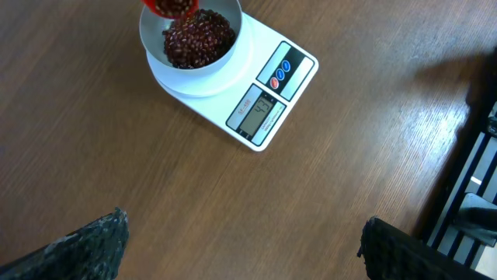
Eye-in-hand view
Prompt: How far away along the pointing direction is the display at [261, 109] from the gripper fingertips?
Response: 25.1 centimetres

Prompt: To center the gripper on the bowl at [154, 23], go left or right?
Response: left

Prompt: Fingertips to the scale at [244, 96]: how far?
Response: 25.9 centimetres

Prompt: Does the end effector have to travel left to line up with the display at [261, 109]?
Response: no

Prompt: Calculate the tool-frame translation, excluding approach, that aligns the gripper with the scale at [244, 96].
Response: 0.6 centimetres left / 2.4 centimetres down

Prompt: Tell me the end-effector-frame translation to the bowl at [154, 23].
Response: 11.8 centimetres left / 6.5 centimetres up / 27.2 centimetres forward

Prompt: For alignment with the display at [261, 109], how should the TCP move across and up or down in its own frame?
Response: 1.7 centimetres right / 3.9 centimetres down

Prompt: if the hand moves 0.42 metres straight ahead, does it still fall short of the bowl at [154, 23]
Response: no

